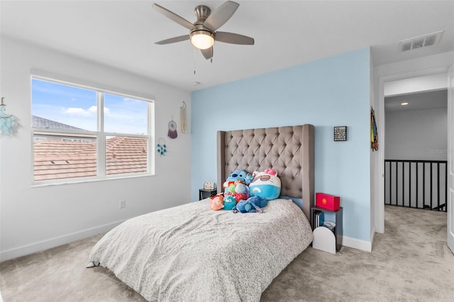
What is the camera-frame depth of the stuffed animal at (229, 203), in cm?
266.6
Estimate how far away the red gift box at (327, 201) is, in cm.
277.1
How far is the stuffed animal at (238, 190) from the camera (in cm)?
291.2
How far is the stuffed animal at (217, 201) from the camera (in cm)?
265.3
